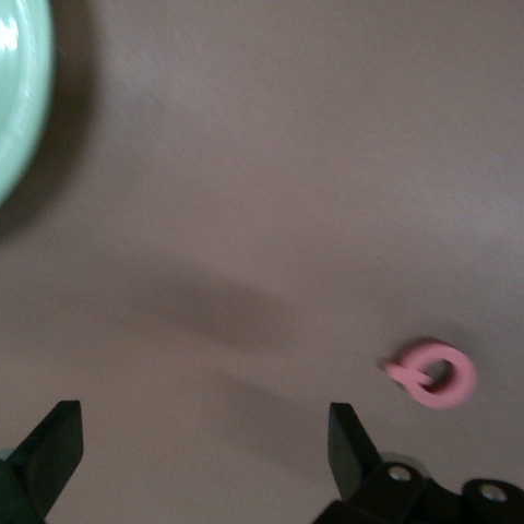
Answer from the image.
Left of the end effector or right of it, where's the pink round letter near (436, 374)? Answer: Horizontally, the pink round letter near (436, 374) is offset from the gripper to the right.
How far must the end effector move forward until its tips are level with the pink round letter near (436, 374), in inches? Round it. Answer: Along where the gripper points, the separation between its tips and the pink round letter near (436, 374) is 2 inches.
